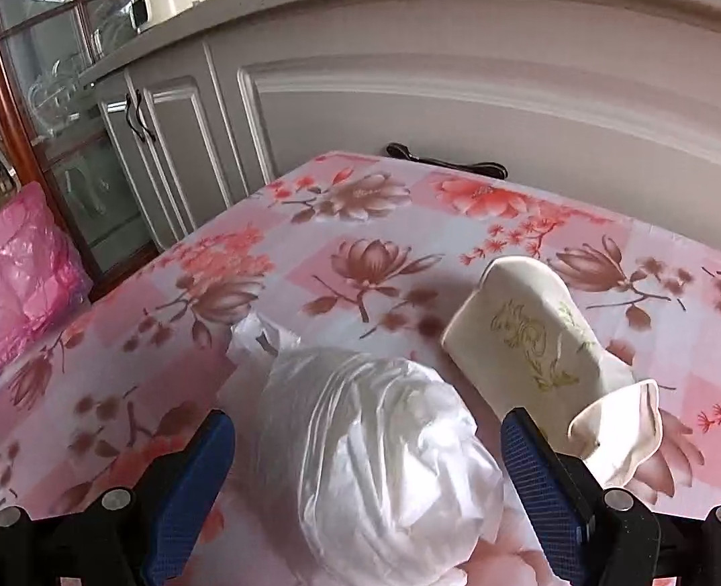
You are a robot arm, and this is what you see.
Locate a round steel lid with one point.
This image doesn't seem to have a round steel lid in it.
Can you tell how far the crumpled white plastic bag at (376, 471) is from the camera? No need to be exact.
3 inches
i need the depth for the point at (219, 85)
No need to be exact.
21 inches
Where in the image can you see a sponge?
There isn't a sponge in this view.
